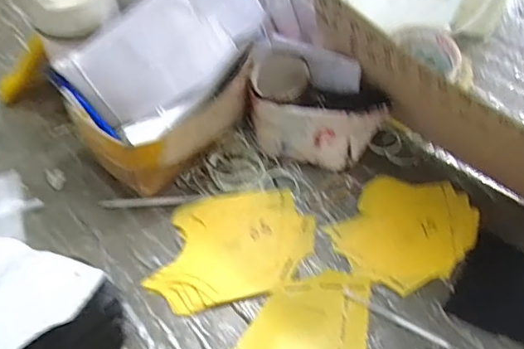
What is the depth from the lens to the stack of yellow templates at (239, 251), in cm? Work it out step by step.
Edge pixels: (142, 282), (314, 232)
Real size across the line of sight ≈ 17.6 cm
Size in pixels = √((314 − 142)² + (282 − 232)²) = 179 px
Focal length ≈ 490 px
Distance from the camera = focal length × real size ÷ size in pixels = 490 × 17.6 ÷ 179 = 48.2 cm
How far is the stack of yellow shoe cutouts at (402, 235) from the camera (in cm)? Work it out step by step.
Edge pixels: (449, 183), (365, 278)
Real size across the line of sight ≈ 13.0 cm
Size in pixels = √((449 − 365)² + (278 − 183)²) = 127 px
Distance from the camera = focal length × real size ÷ size in pixels = 490 × 13.0 ÷ 127 = 50.2 cm
